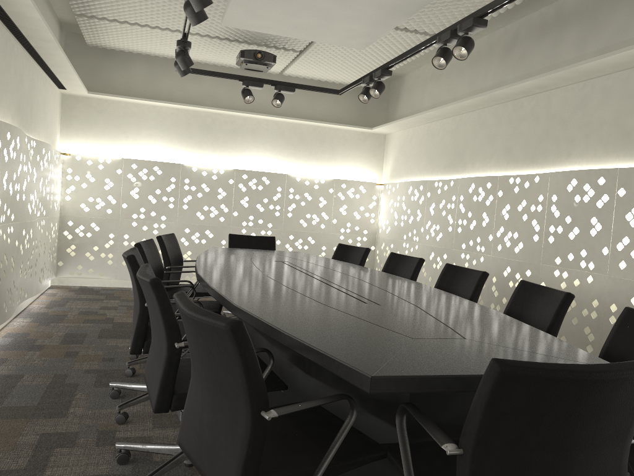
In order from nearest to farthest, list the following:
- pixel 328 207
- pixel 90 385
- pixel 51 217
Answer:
pixel 90 385
pixel 51 217
pixel 328 207

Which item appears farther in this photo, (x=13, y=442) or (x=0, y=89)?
(x=0, y=89)

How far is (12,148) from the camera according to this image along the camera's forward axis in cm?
361

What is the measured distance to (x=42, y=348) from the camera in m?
3.50

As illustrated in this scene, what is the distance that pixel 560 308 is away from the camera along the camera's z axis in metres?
2.27

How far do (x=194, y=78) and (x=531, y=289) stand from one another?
4.73 metres

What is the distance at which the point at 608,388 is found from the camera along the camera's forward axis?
1.09 metres

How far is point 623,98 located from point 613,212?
0.71 metres

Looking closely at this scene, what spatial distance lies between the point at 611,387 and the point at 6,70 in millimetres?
3918

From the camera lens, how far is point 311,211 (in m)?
6.48

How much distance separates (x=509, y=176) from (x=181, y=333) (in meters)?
2.92

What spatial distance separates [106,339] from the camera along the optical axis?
12.6 ft

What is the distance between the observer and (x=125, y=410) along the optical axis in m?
2.59

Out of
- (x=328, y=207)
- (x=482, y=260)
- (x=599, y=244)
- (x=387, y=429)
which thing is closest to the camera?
(x=387, y=429)

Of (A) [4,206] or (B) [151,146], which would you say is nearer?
(A) [4,206]

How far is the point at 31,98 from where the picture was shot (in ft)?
14.5

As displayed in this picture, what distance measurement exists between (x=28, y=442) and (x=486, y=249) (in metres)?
3.55

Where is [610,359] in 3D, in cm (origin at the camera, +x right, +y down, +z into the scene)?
(103, 43, 192)

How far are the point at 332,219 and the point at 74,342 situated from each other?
351 cm

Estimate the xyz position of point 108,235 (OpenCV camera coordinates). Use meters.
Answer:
(-2.23, -0.02, 5.85)

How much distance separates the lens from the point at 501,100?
4.45 metres

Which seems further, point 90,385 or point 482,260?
point 482,260

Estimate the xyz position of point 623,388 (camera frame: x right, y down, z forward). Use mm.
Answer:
(624, 307, 1117)
